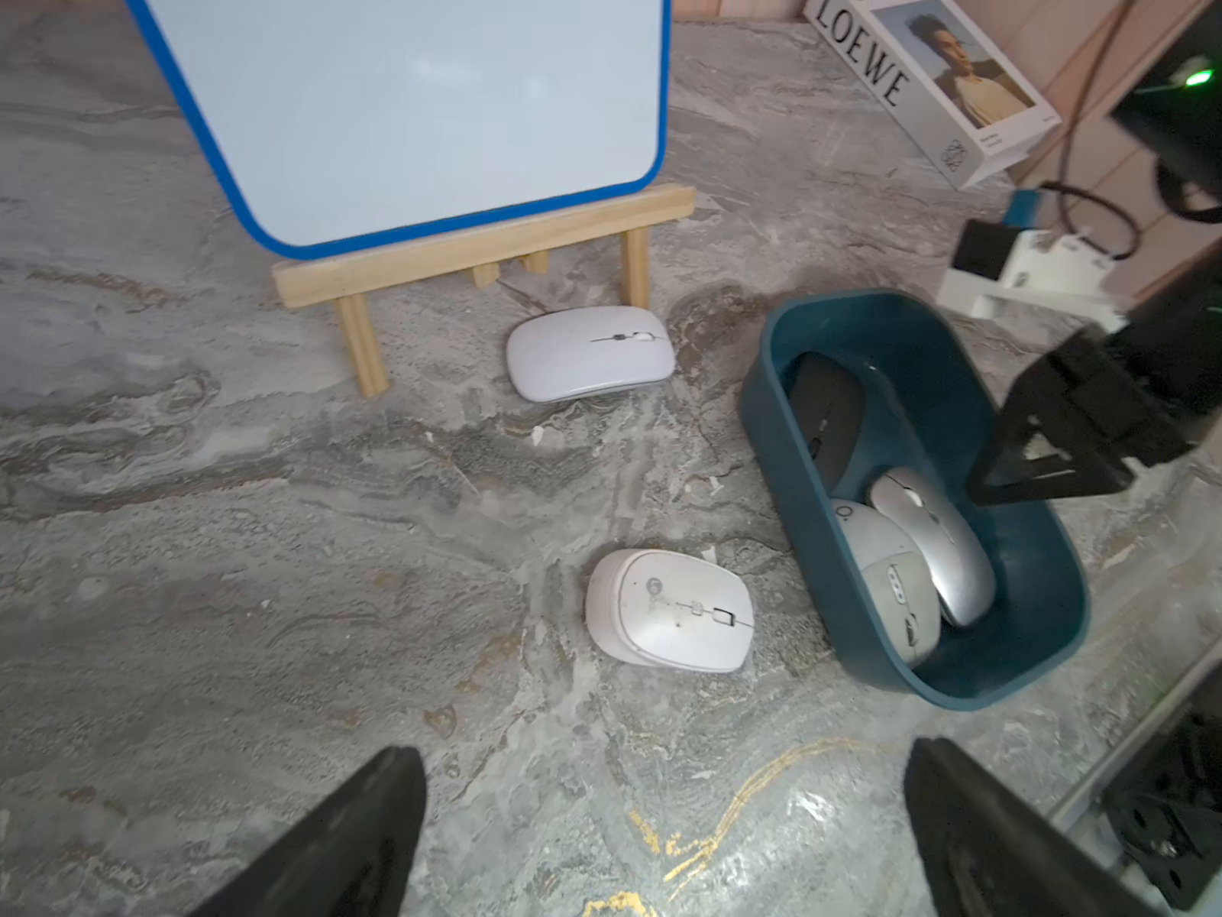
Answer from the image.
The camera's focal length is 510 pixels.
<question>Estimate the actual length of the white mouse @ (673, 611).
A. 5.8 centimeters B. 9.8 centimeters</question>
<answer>B.</answer>
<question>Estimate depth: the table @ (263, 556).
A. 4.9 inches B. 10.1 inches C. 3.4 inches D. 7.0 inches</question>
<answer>B.</answer>
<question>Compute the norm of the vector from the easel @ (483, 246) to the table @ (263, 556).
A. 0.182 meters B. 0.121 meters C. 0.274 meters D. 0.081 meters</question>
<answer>A.</answer>
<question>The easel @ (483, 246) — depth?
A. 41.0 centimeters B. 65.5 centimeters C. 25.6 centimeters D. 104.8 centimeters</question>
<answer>C.</answer>
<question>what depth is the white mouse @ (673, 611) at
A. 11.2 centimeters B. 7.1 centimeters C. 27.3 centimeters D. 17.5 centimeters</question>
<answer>C.</answer>
